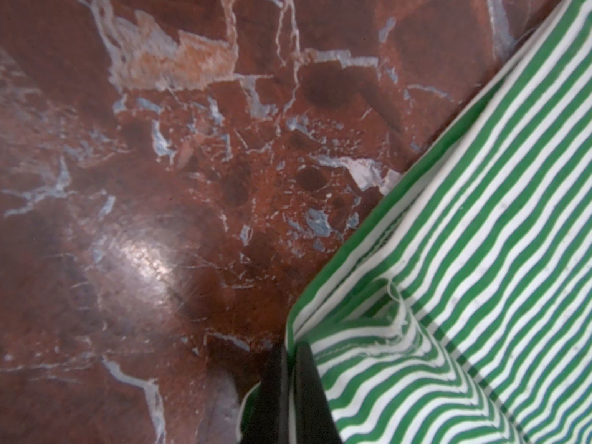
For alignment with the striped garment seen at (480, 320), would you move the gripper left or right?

right

